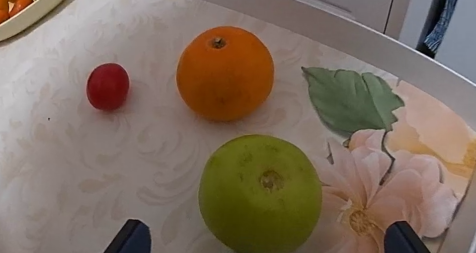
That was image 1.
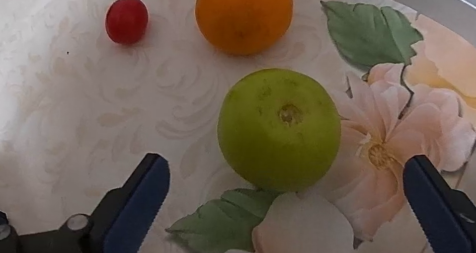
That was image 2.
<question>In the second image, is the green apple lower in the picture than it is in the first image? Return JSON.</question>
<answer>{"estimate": "no"}</answer>
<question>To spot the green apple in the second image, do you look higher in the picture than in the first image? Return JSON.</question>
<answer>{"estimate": "yes"}</answer>
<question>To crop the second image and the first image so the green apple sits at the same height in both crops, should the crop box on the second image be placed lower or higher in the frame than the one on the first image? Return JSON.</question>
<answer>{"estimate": "higher"}</answer>
